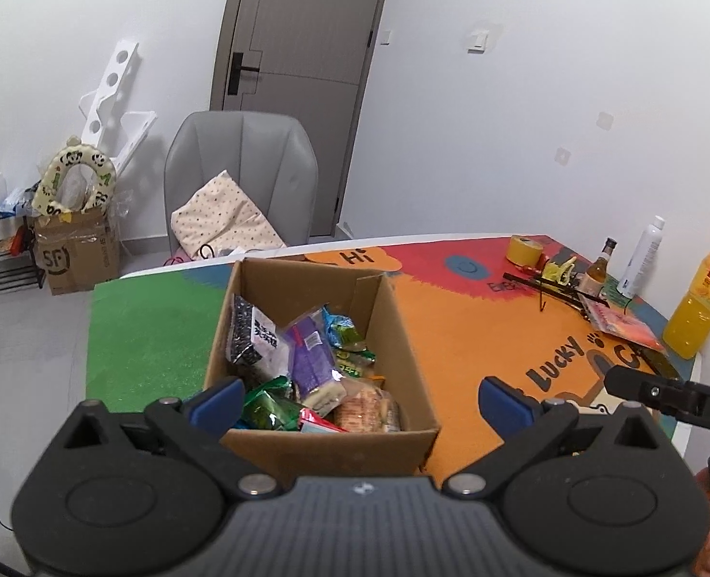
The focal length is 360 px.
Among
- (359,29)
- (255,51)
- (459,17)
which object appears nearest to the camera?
(459,17)

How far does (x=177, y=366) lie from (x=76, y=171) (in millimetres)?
1419

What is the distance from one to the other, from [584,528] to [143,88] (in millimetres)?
1966

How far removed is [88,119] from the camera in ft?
3.81

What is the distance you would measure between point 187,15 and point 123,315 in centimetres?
167.8

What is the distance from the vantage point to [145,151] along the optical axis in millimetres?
1508

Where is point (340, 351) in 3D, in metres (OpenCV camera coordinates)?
(-0.015, 0.063, 0.357)

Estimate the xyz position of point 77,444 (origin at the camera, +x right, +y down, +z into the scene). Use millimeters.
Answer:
(-72, 39, 64)

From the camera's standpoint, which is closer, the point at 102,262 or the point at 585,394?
the point at 585,394

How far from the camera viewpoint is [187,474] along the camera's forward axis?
57 millimetres

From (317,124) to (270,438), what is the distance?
79.47 inches

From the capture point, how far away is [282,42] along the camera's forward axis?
1.53 metres

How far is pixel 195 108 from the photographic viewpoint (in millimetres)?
1531

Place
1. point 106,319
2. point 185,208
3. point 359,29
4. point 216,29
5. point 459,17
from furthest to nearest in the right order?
1. point 359,29
2. point 216,29
3. point 459,17
4. point 185,208
5. point 106,319

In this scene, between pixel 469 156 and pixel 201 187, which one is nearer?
pixel 201 187

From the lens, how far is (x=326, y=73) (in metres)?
1.75

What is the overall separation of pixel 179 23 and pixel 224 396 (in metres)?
1.90

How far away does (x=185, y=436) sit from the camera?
7.3 cm

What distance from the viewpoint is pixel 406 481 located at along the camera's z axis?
6.0cm

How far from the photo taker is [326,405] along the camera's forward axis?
279 millimetres

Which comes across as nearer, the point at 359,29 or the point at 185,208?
the point at 185,208

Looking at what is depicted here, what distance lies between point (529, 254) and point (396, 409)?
1.927 feet

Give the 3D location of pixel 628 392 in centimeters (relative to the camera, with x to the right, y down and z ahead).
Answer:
(15.9, 6.0, 15.7)
